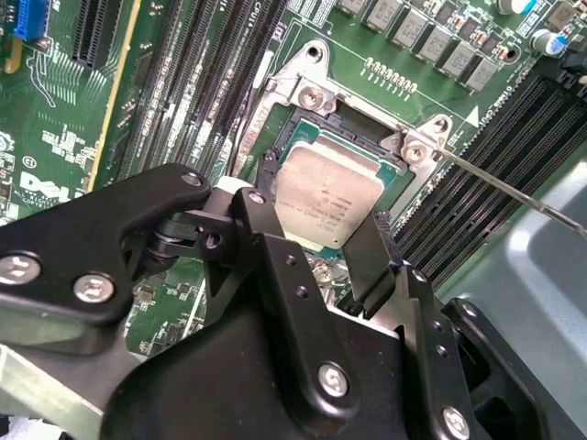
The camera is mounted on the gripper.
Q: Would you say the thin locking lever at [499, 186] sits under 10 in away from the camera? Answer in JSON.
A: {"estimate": true}
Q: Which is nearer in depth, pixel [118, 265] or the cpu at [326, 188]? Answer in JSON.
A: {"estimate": "pixel [118, 265]"}
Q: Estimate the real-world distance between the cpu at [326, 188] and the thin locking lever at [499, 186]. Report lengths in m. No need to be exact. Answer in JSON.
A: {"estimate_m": 0.06}
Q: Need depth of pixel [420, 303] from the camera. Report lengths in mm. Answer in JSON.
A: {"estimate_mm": 103}
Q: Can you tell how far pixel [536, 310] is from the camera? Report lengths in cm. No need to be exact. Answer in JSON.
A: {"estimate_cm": 15}
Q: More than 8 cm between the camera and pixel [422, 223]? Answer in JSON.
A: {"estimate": true}
